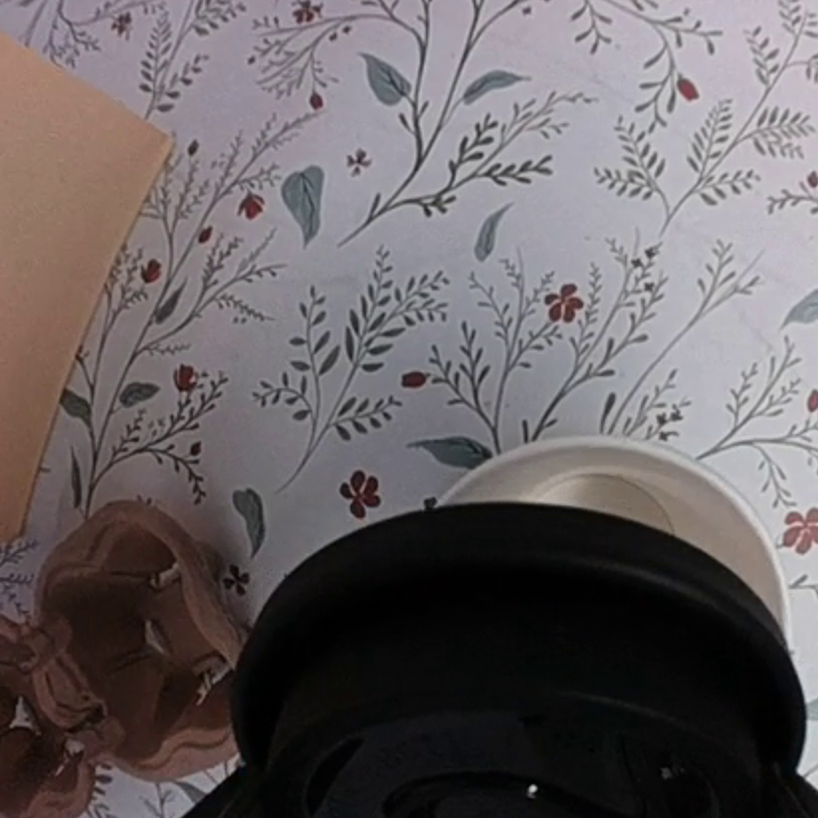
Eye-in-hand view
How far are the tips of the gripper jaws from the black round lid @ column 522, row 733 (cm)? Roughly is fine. approximately 3 cm
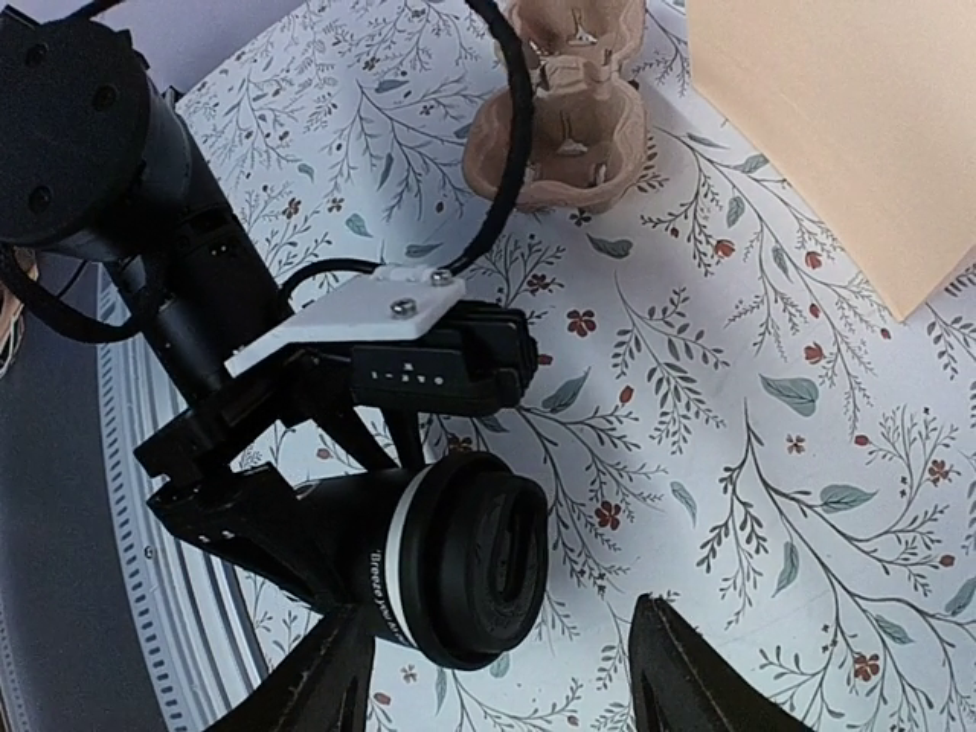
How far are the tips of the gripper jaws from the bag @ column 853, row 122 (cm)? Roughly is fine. approximately 25 cm
